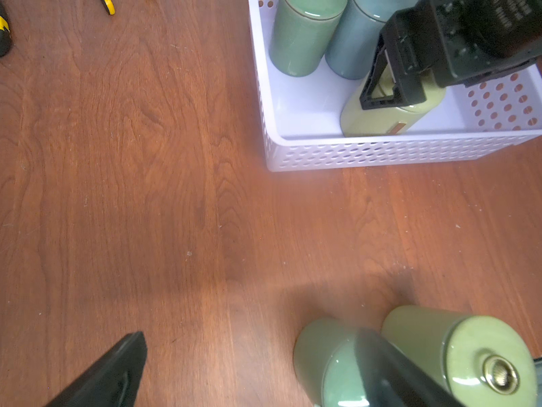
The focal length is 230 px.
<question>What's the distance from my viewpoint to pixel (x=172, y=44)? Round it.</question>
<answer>31 centimeters</answer>
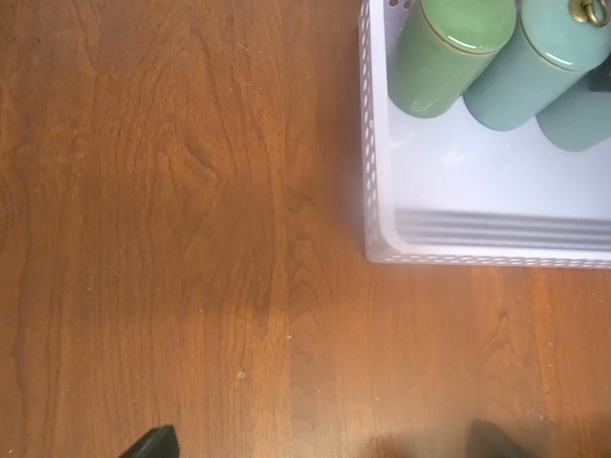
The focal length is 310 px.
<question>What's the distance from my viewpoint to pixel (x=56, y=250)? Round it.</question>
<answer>25 centimeters</answer>
